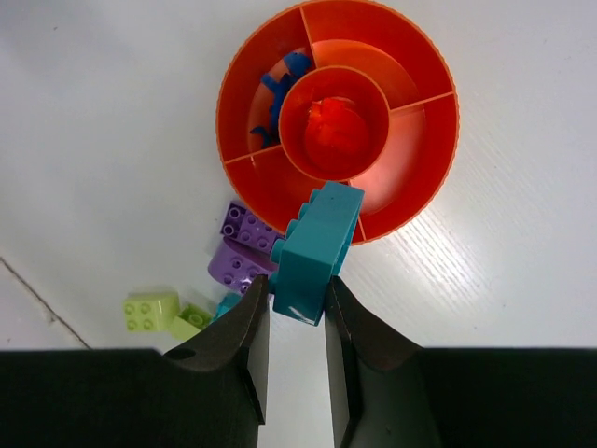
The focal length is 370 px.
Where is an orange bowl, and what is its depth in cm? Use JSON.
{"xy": [374, 61], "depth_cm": 26.3}
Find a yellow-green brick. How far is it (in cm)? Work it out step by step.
Location: (147, 312)
Opposite edges: (124, 313), (179, 311)
Apparent size = sqrt((179 - 124)^2 + (313 - 311)^2) = 55 px
Physical size: about 4.9 cm
Depth = focal length * physical size / apparent size = 370 * 4.9 / 55 = 33.0 cm
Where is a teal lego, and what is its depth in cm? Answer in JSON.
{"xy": [312, 254], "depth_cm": 12.9}
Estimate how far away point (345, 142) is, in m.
0.270
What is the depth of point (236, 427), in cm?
6.4
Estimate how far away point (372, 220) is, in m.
0.250
